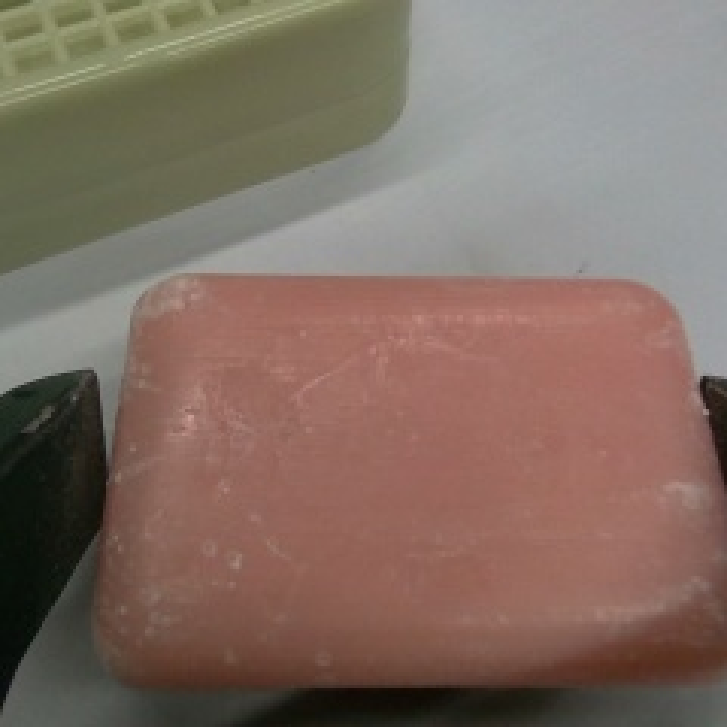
longest dimension the pink soap bar
Reply in plain English. Answer: Probably 2.7 inches.
Depth to the pink soap bar, please. Reply in plain English. Answer: Around 2.8 inches.
How wide is the pink soap bar, for grasping purposes? Reply in plain English. Answer: 1.8 inches or so.
